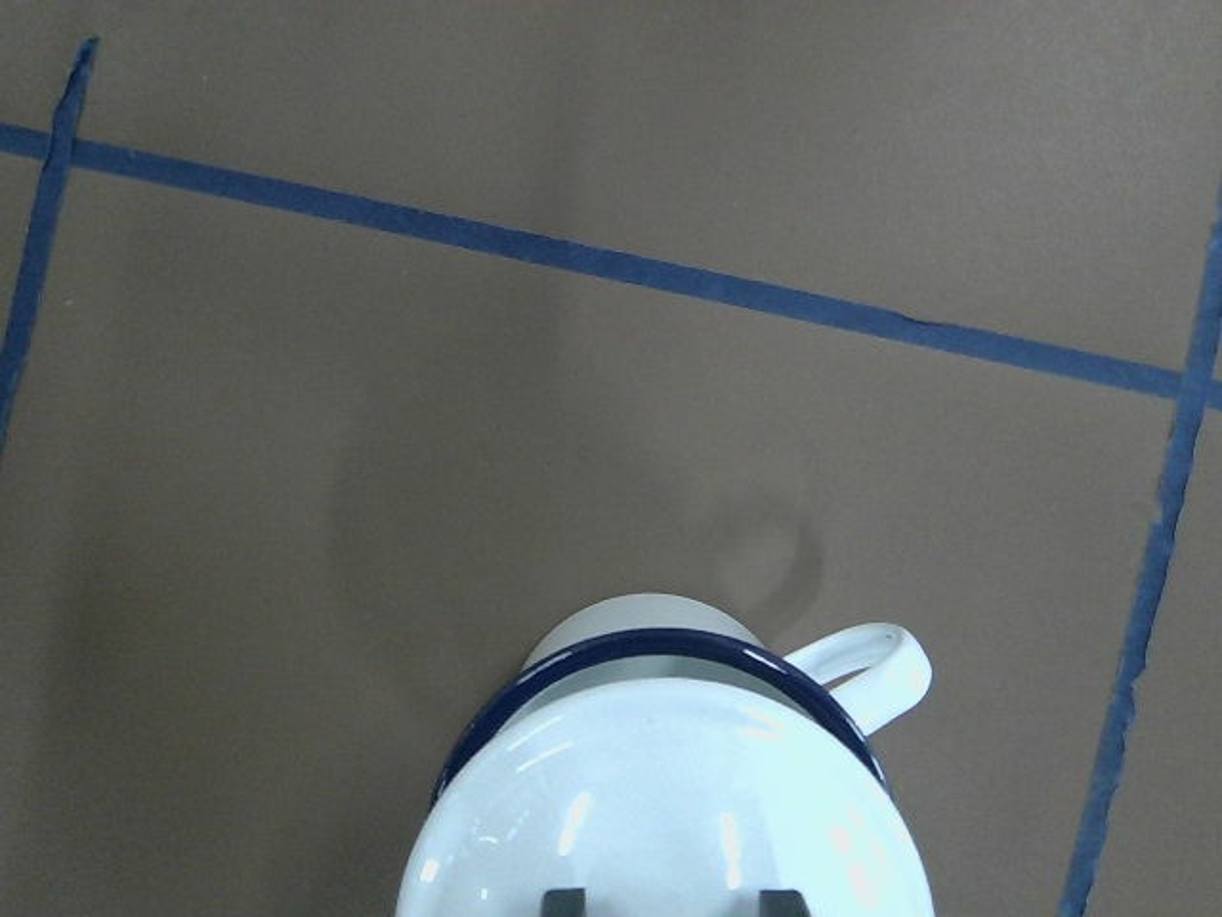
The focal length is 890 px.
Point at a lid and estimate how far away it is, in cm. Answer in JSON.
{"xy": [680, 797], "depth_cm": 17.1}
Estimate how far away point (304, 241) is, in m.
0.301
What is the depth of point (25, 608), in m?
0.305
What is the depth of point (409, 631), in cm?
30.3
